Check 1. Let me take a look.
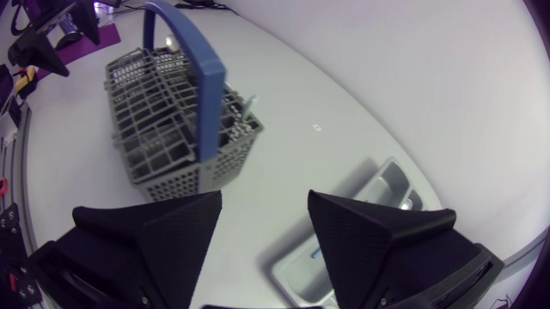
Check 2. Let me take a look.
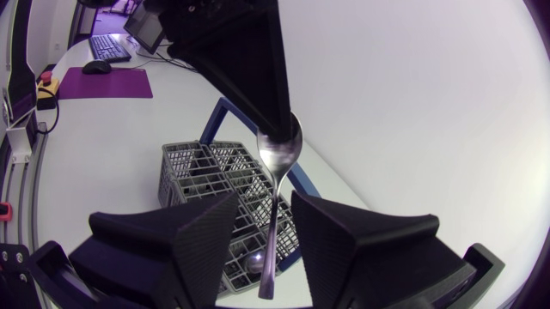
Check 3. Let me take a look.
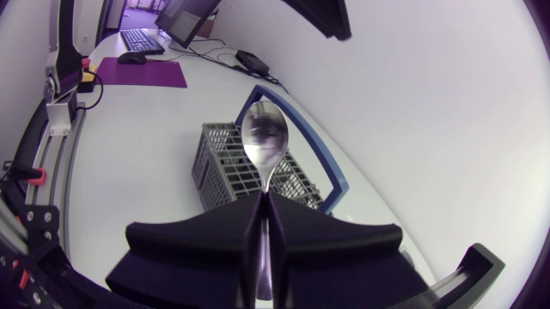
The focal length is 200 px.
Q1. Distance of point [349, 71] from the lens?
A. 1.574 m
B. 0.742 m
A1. B

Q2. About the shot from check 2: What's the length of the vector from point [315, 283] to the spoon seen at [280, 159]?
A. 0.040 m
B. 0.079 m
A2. B

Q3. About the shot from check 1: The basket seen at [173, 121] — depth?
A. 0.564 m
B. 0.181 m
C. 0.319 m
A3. B

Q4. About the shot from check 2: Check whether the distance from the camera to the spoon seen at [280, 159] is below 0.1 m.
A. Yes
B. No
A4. B

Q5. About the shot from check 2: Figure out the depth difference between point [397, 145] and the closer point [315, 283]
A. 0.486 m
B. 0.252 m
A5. A

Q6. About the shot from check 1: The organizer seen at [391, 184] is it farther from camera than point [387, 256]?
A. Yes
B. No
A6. A

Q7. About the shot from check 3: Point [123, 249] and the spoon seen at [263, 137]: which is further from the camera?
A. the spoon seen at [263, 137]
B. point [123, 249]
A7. B

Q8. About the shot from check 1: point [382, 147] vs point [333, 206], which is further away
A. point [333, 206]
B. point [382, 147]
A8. B

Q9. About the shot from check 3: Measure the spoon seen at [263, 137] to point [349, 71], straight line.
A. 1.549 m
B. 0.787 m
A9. B

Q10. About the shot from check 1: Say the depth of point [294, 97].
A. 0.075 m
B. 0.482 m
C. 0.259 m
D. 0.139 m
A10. B

